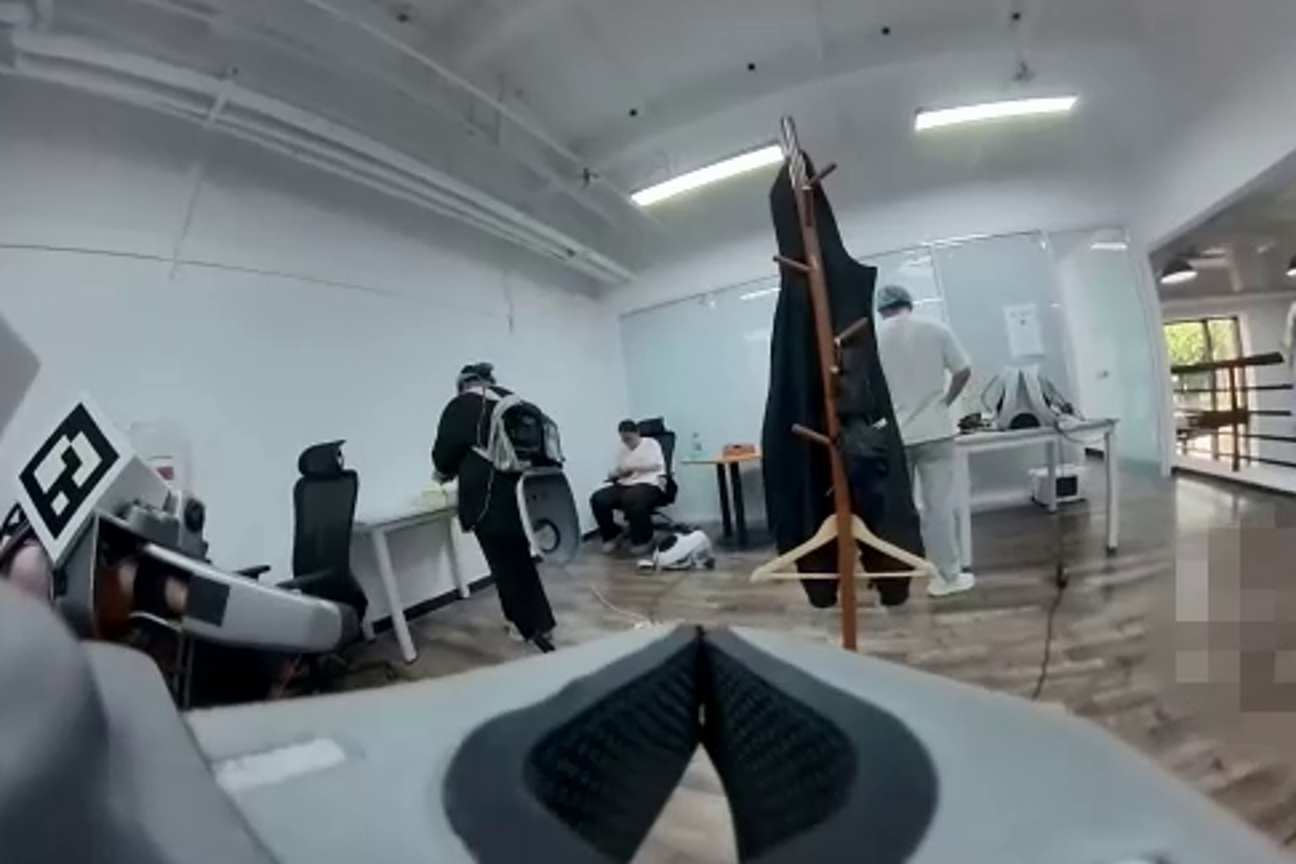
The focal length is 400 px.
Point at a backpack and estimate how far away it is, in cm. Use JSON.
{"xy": [521, 438], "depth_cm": 184.8}
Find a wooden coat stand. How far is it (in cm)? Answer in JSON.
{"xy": [849, 526], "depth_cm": 86.4}
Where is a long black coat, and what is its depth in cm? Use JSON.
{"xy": [796, 465], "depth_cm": 96.5}
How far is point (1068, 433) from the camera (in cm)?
176.8
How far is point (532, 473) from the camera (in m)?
1.777
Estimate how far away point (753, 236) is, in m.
3.933
